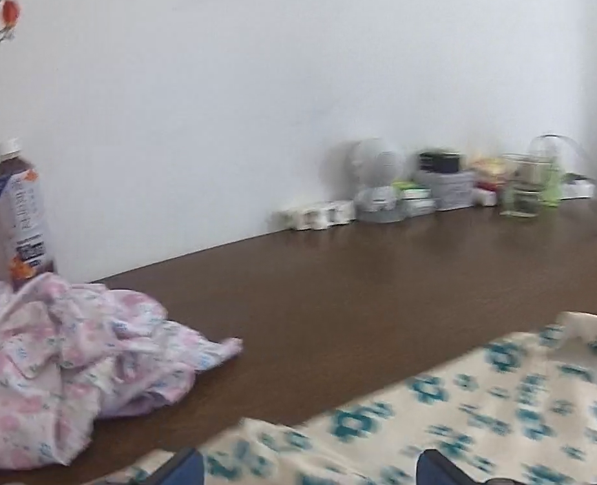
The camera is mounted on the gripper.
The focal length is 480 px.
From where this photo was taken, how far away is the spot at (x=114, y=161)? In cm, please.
Depth: 60.2 cm.
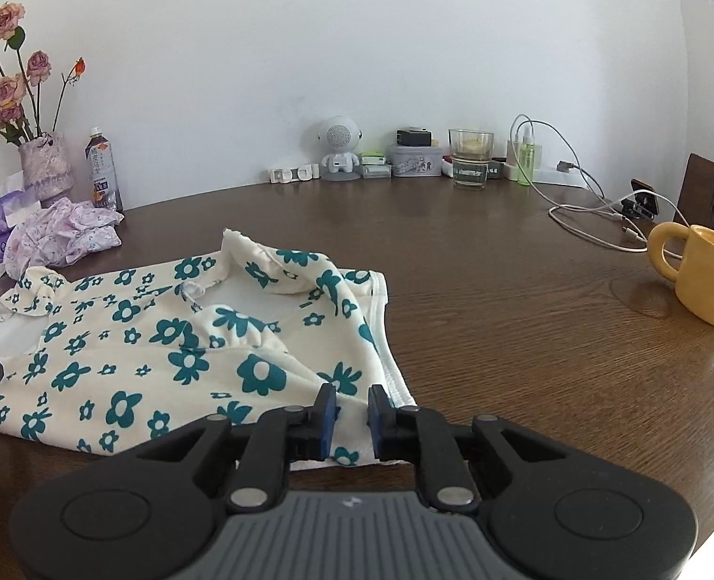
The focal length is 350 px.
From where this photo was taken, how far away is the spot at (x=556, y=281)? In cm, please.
Depth: 29.9 cm.
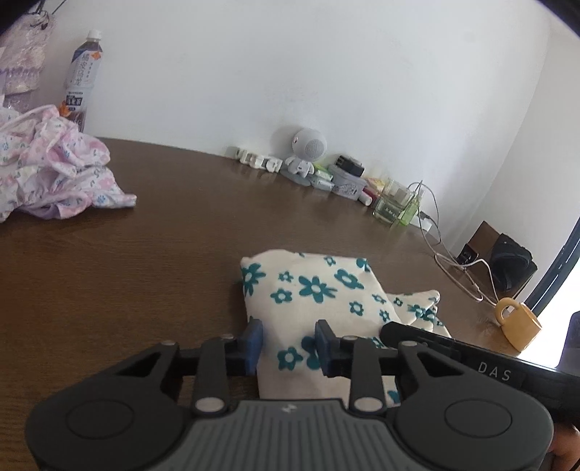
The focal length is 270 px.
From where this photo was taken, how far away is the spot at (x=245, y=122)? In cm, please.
Depth: 54.7 cm.
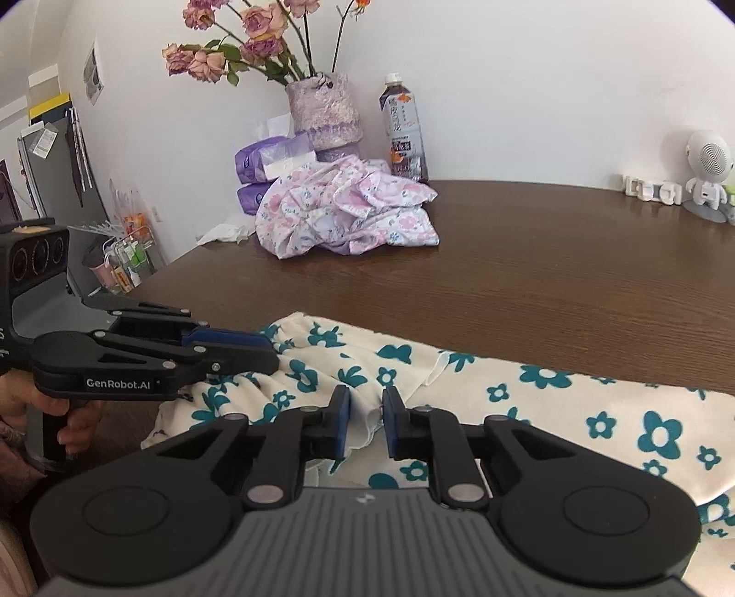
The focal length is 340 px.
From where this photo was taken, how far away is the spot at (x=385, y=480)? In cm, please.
Depth: 13.2 cm.
